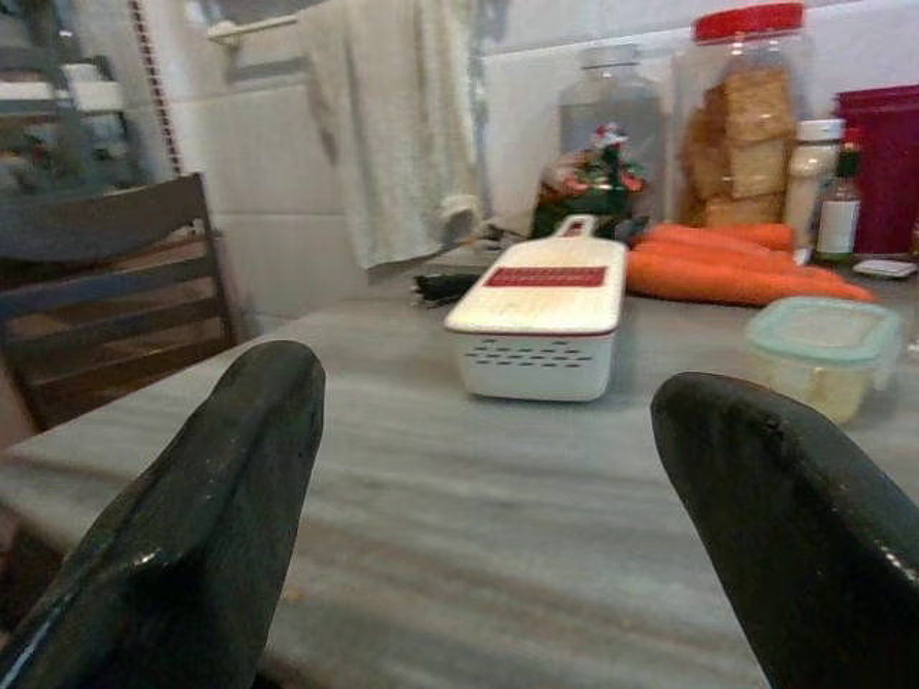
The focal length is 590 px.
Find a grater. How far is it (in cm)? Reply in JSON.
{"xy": [544, 317], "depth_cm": 33.9}
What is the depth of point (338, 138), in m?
0.91
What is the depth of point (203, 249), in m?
0.99
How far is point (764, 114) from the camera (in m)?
0.58
